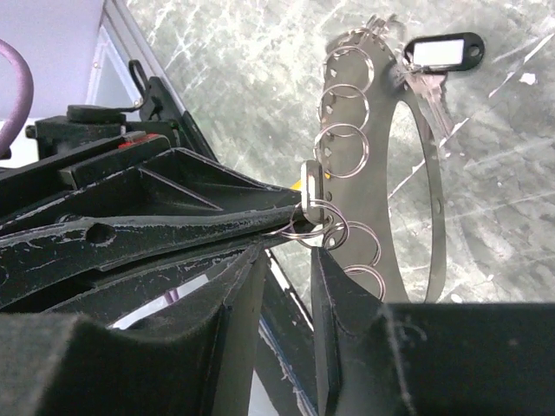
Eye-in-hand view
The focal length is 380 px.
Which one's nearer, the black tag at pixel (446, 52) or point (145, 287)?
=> point (145, 287)
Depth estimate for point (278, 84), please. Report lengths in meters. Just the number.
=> 0.342
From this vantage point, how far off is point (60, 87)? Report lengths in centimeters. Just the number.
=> 66.4
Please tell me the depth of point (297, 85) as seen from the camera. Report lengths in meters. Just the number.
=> 0.326
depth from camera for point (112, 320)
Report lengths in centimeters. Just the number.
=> 14.8
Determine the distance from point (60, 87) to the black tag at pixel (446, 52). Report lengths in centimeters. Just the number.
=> 65.7
